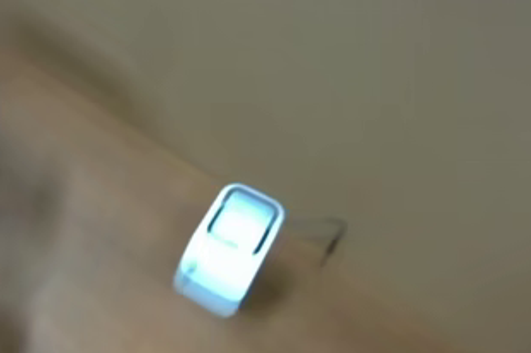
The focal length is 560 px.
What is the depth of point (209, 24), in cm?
76.6
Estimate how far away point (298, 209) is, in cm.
80.9
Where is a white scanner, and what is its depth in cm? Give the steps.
Pixel: (232, 240)
Opposite edges: (199, 302), (258, 190)
Apparent size = sqrt((258 - 199)^2 + (302 - 190)^2) = 127 px
Physical size: about 16.3 cm
Distance from the camera = focal length * physical size / apparent size = 560 * 16.3 / 127 = 71.9 cm
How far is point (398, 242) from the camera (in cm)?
74.6
